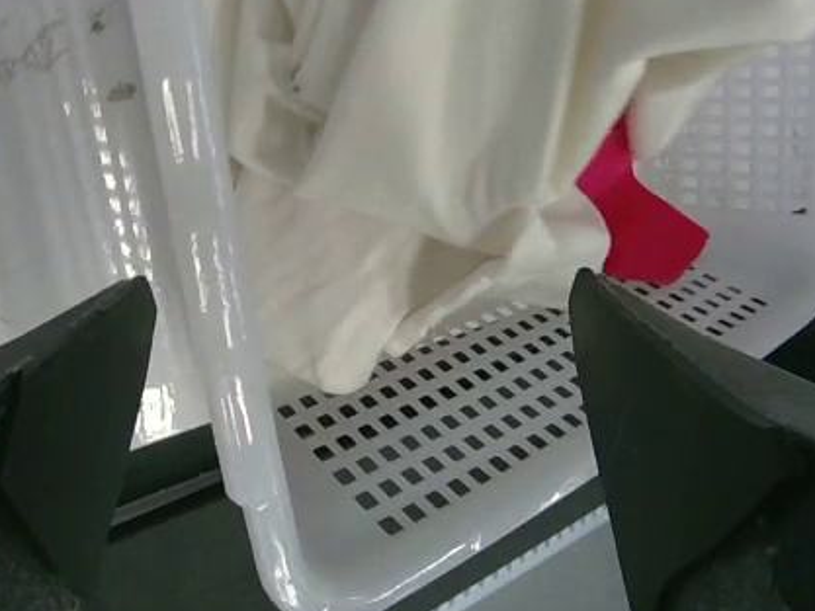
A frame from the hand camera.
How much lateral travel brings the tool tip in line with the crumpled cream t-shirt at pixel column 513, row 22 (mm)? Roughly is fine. 39 mm to the right
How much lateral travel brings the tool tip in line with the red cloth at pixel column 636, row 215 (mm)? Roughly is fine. 140 mm to the right
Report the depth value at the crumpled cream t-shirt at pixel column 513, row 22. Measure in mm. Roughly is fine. Approximately 192 mm
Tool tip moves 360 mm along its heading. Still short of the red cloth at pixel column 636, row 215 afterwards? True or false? False
